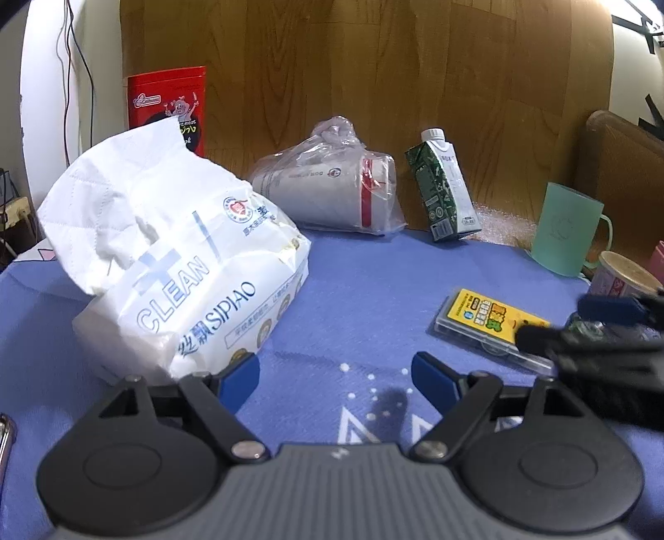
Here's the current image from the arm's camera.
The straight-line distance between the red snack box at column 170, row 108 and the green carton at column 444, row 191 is 30 centimetres.
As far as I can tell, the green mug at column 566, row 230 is 28 centimetres from the camera.
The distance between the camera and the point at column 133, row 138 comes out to 12 centimetres.
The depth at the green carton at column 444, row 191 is 31 centimetres.
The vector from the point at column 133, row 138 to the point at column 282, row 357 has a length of 14 centimetres.
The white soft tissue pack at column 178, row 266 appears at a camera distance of 12 centimetres.
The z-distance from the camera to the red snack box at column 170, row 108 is 24 centimetres.
